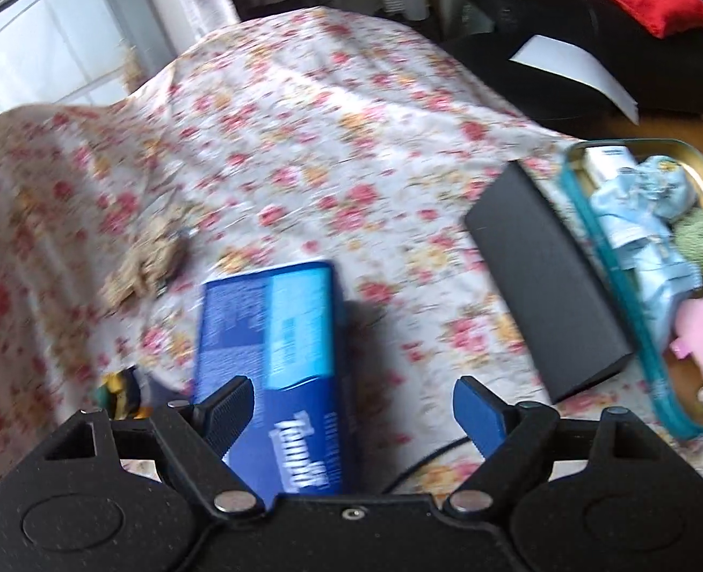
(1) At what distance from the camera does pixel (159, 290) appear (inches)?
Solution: The depth is 13.4 inches.
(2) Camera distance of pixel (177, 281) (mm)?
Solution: Somewhere near 344 millimetres.
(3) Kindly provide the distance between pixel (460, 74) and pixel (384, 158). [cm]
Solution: Approximately 23.9 centimetres.
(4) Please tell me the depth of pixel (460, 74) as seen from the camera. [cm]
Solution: 48.9 centimetres, roughly.
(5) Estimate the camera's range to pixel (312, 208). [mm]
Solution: Estimated at 355 millimetres.
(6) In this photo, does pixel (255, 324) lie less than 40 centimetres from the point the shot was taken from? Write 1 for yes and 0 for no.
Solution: 1
